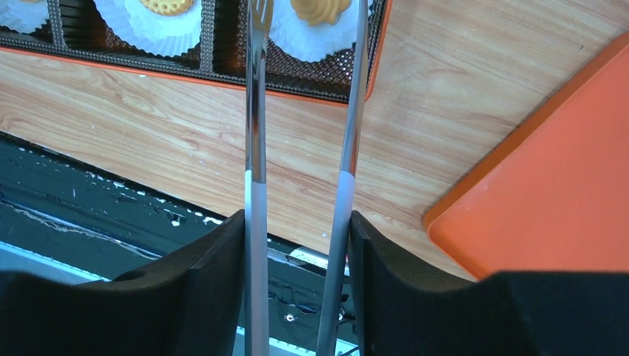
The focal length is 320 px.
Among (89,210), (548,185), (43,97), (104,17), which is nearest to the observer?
(104,17)

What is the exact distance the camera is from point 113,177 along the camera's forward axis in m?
0.30

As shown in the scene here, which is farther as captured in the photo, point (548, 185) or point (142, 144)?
point (142, 144)

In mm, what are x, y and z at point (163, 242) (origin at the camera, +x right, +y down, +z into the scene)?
(-148, 67, 317)

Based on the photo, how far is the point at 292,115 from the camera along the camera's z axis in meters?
0.26

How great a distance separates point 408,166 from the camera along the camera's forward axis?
0.26 metres

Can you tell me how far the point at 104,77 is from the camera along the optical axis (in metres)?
0.27

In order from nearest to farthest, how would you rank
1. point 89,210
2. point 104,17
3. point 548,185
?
point 104,17
point 548,185
point 89,210

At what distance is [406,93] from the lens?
241 millimetres

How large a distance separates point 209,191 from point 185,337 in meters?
0.23

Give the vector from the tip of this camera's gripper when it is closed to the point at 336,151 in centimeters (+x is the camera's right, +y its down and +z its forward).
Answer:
(2.6, -4.0, 11.4)

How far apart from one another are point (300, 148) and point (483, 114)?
5.65 inches

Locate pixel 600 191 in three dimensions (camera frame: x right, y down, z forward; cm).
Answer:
(22.6, 1.2, 24.7)

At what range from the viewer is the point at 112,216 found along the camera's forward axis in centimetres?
31.3

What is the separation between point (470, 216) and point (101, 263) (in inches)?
14.39

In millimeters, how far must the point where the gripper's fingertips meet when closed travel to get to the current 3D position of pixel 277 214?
144

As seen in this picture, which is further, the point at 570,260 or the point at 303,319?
the point at 303,319

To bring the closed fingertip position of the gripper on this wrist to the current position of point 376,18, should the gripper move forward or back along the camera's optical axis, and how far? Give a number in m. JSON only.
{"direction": "forward", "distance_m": 0.035}

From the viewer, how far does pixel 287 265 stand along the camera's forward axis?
30.9 cm

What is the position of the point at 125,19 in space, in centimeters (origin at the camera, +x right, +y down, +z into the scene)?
(-13.4, -11.2, 22.7)

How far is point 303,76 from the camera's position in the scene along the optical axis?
234 mm

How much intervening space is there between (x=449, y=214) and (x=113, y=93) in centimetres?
30.2

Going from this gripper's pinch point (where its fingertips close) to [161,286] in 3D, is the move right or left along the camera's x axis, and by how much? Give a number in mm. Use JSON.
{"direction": "left", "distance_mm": 24}

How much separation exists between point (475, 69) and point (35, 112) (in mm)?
371

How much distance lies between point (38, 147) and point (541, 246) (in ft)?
1.51

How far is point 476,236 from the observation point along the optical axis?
0.27 meters

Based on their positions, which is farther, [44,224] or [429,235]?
[44,224]
